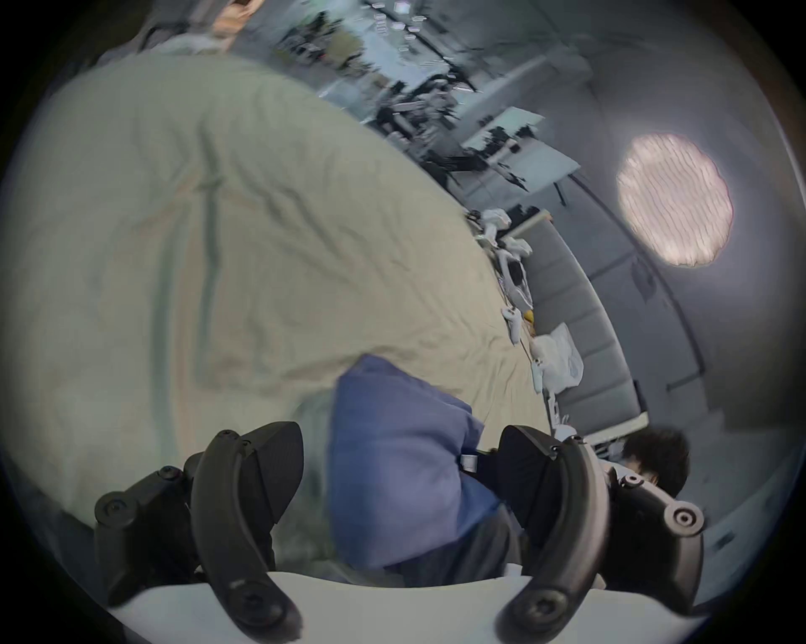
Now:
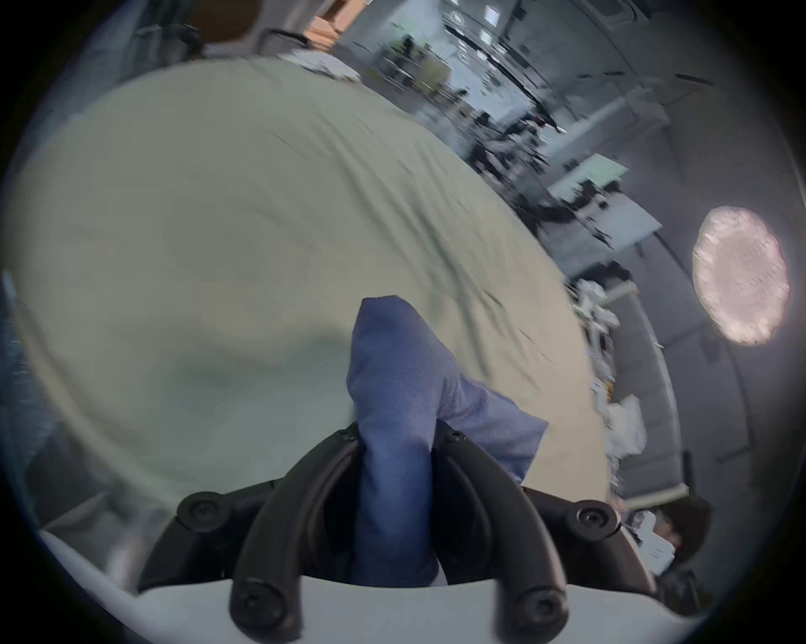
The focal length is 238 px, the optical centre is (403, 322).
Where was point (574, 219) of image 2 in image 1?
[487, 167]
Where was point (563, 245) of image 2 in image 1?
[478, 194]
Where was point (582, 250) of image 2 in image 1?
[498, 197]
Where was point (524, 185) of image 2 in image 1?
[434, 141]
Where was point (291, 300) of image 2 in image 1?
out of view
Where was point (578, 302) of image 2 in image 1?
[483, 232]
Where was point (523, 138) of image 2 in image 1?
[432, 96]
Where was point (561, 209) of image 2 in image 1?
[471, 158]
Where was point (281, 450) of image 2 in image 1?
out of view
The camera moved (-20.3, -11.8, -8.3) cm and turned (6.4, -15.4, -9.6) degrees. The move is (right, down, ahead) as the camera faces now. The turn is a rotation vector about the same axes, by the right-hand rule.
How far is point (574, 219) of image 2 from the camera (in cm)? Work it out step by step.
In image 1: (487, 167)
Lens distortion: too large to triangulate
Depth by eye ≈ 214.0 cm
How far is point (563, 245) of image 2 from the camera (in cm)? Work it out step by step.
In image 1: (478, 194)
Lens distortion: too large to triangulate
Depth by eye ≈ 292.2 cm
